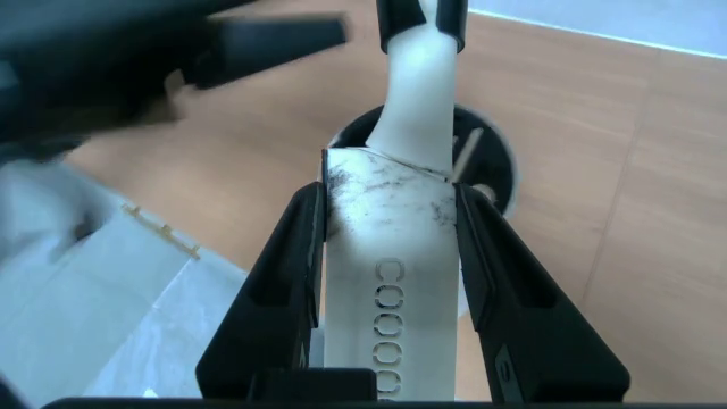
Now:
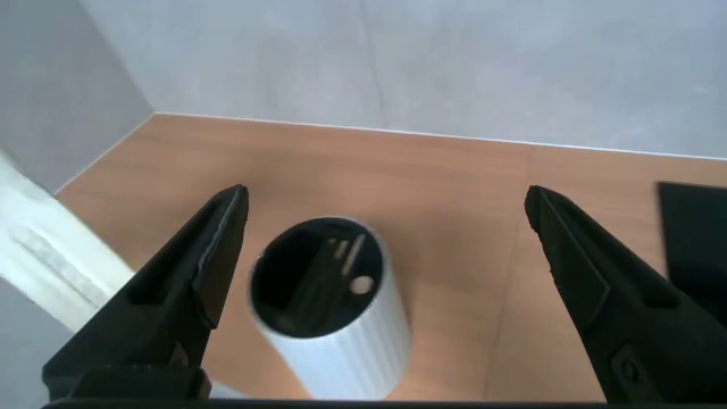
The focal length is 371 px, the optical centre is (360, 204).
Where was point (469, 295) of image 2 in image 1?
[559, 222]
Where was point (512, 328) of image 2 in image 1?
[609, 267]
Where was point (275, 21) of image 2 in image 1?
out of view
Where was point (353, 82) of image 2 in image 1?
out of view
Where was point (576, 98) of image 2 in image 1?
out of view
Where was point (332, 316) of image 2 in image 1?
hidden
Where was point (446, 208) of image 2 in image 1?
[539, 115]
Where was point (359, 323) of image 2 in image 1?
hidden
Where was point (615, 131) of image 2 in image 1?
out of view
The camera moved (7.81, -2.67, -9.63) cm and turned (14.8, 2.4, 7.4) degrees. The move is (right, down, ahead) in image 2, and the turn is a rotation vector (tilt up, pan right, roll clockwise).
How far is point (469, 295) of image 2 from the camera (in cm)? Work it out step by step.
Same point in image 1: (559, 222)
Lens distortion: small
With the camera's turn undone = (559, 222) rotated by (-14.8, -2.4, -7.4) degrees = (553, 294)
Parallax in x = 553 - 469 = 84 px
Pixels from centre = 553 - 360 = 193 px
Depth = (focal length * move right - pixels from centre * move ahead) / parallax = (371 * 7.81 - 193 * (-9.63)) / 84 = (2897.51 - (-1858.59)) / 84 = 4756.1 / 84 = 56.6 cm
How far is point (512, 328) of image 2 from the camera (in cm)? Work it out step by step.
Same point in image 1: (609, 267)
Lens distortion: small
With the camera's turn undone = (609, 267) rotated by (-14.8, -2.4, -7.4) degrees = (616, 334)
Parallax in x = 616 - 512 = 104 px
Pixels from centre = 616 - 360 = 256 px
Depth = (focal length * move right - pixels from centre * move ahead) / parallax = (371 * 7.81 - 256 * (-9.63)) / 104 = (2897.51 - (-2465.28)) / 104 = 5362.79 / 104 = 51.6 cm
